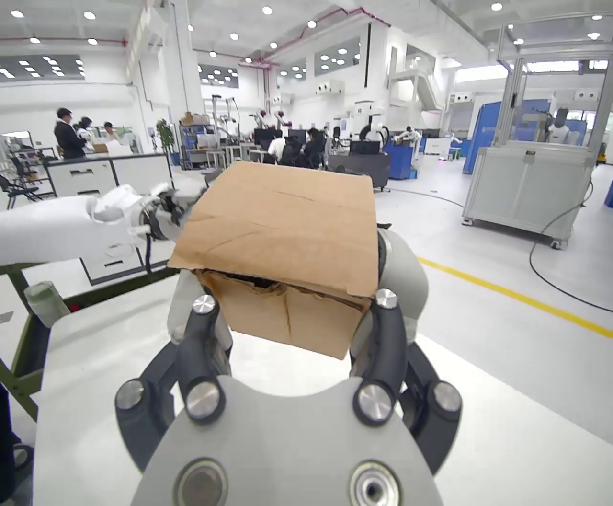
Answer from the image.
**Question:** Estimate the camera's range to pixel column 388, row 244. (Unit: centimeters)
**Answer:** Approximately 9.8 centimeters.

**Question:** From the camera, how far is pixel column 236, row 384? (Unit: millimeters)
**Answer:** Roughly 62 millimeters from the viewpoint.

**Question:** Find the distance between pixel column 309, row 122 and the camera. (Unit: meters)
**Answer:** The camera is 6.228 meters from pixel column 309, row 122.

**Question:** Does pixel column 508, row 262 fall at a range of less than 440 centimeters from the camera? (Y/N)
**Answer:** Y.

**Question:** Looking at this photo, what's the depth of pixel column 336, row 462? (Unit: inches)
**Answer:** Around 1.9 inches.

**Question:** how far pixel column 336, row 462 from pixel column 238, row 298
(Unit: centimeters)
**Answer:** Roughly 6.6 centimeters.

